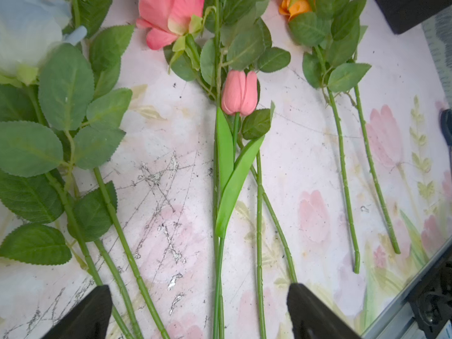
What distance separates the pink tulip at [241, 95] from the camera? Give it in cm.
20.4 centimeters

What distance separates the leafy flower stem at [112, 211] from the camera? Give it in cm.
18.6 centimeters

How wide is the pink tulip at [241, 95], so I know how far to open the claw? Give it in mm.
35 millimeters

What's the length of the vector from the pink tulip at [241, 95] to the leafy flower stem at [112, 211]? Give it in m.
0.160 meters

